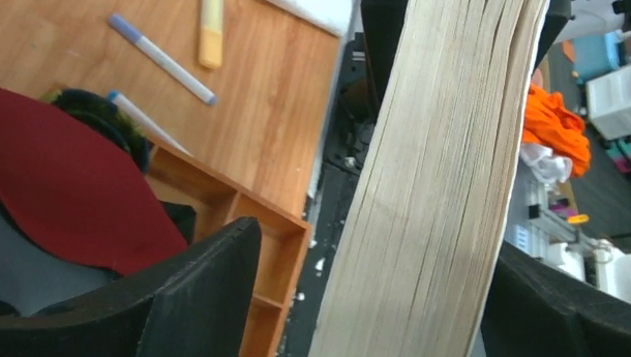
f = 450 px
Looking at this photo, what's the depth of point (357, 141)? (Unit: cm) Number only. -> 59.8
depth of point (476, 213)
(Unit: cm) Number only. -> 10.4
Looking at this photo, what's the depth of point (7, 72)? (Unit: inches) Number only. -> 15.2
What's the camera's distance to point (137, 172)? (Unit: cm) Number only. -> 31.6
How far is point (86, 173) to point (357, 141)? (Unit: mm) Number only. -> 367
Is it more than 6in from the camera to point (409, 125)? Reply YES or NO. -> NO
